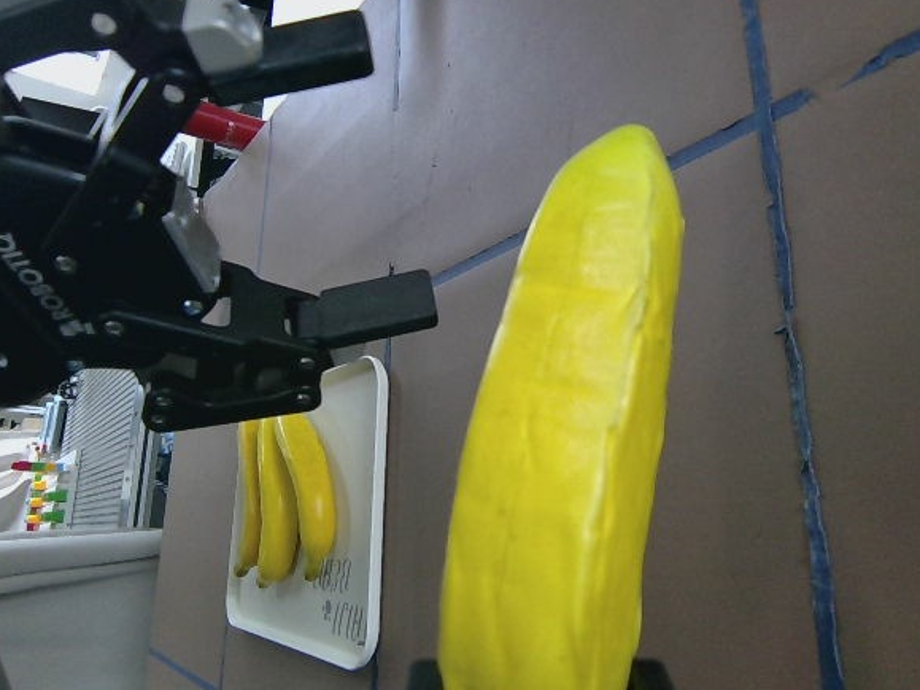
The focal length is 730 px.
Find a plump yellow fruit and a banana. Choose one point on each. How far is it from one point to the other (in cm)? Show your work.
Plump yellow fruit: pixel (553, 500), depth ≈ 11.2 cm
Banana: pixel (278, 531), depth ≈ 75.0 cm
Offset in the image plane ≈ 28.8 cm
Depth offset = 75.0 - 11.2 = 63.8 cm
Total distance = sqrt(offset in the image plane^2 + depth offset^2) = sqrt(28.8^2 + 63.8^2) = 70.0 cm
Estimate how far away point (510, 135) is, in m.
0.565
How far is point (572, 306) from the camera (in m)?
0.124
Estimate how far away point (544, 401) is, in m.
0.119
